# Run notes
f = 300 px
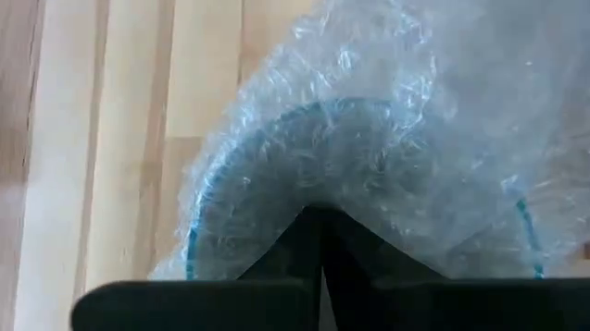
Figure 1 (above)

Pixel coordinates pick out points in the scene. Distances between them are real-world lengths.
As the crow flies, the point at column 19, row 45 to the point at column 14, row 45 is 0.2 centimeters.
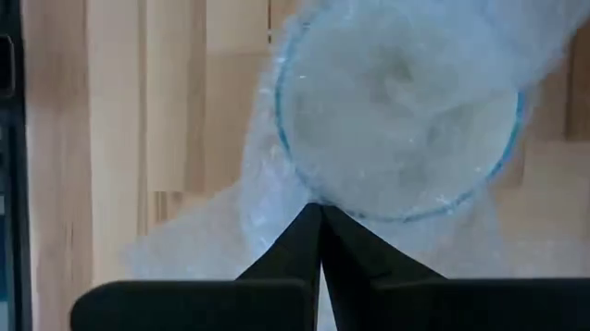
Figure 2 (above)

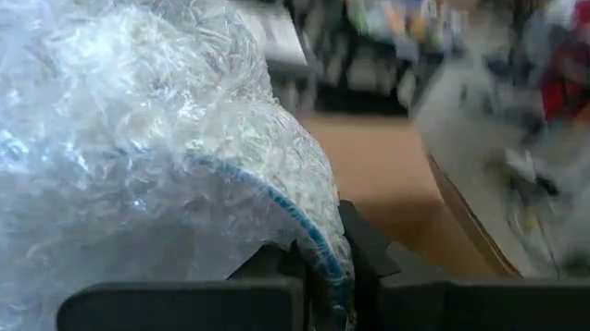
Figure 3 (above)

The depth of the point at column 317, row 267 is 7.0 centimeters.
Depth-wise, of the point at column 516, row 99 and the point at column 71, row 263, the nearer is the point at column 71, row 263.
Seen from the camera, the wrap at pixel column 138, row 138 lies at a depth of 6.8 centimeters.
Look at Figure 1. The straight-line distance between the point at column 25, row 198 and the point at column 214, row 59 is 13.0 centimeters.
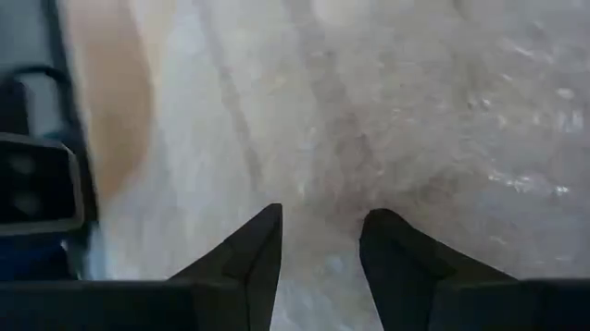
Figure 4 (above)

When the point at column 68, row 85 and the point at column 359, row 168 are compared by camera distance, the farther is the point at column 68, row 85.
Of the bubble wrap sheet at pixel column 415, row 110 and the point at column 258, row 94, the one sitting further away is the point at column 258, row 94.
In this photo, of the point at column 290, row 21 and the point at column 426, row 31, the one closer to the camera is the point at column 426, row 31.
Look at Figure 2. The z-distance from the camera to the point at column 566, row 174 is 19.7 centimeters.
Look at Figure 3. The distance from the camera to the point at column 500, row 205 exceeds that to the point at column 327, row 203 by 205.6 centimeters.
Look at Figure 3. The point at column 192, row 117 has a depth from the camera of 7.3 centimeters.
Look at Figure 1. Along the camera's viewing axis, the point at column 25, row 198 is 16.6 centimeters out.
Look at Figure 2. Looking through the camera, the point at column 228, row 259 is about 21.4 centimeters away.
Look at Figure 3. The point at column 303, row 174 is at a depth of 8.1 centimeters.
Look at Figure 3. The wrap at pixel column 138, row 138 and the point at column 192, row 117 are 1.3 centimeters apart.
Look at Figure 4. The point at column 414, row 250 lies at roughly 7.0 centimeters from the camera.
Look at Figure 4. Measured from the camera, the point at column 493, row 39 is 10.6 centimeters away.
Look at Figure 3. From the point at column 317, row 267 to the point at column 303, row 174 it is 2.5 centimeters.
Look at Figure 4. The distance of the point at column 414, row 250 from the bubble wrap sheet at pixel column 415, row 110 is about 6.1 centimeters.
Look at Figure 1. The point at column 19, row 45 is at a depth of 16.8 centimeters.
